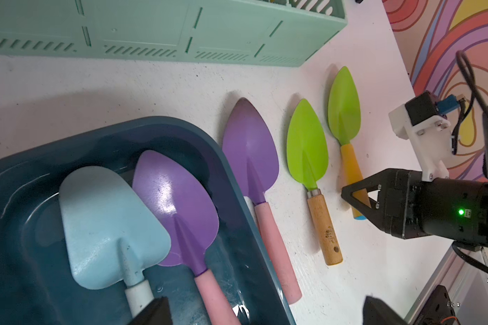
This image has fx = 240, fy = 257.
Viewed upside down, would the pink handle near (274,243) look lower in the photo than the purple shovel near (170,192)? no
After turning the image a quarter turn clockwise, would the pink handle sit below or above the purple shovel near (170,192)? below
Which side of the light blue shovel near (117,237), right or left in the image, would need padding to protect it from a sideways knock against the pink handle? right
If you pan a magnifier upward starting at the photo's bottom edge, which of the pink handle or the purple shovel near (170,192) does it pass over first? the pink handle
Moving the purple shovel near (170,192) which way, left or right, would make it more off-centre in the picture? left
